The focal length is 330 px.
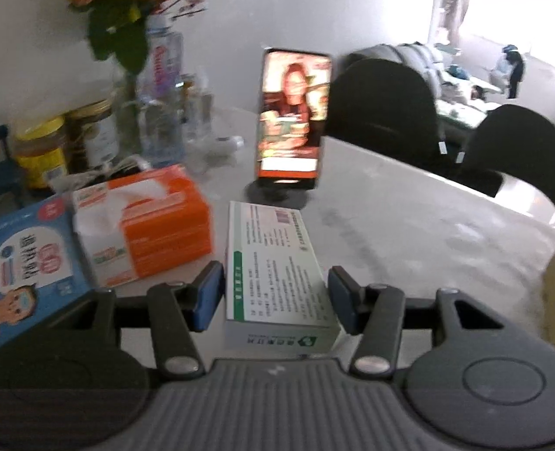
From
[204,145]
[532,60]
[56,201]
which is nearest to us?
[56,201]

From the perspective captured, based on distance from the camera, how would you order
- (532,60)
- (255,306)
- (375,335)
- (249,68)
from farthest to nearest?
(532,60)
(249,68)
(255,306)
(375,335)

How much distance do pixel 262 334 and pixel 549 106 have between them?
4.942m

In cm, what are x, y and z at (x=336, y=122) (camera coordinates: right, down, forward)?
(22.5, -38.5, 117.4)

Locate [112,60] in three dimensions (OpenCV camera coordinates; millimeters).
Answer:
(-245, -237, 390)

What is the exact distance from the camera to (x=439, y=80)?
2394 mm

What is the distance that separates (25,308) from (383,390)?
0.859 feet

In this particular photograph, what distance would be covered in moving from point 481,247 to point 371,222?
163 millimetres

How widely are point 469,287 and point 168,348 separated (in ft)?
1.186

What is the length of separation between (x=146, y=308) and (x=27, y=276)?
218mm

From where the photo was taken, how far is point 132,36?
312mm

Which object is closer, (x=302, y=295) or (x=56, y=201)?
(x=302, y=295)

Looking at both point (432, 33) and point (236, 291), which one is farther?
point (432, 33)

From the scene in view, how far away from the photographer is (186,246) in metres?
0.310

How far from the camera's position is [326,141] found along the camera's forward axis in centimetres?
59.2

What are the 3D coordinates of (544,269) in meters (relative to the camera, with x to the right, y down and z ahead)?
(0.380, 0.074, 0.346)

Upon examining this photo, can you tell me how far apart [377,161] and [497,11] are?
4.393m

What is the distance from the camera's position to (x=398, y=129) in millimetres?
1077

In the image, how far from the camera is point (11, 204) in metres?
0.328

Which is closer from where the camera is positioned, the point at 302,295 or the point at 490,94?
the point at 302,295

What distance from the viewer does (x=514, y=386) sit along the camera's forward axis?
0.155 feet

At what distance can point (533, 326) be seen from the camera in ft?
0.902

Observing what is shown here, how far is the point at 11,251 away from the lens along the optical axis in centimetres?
23.1
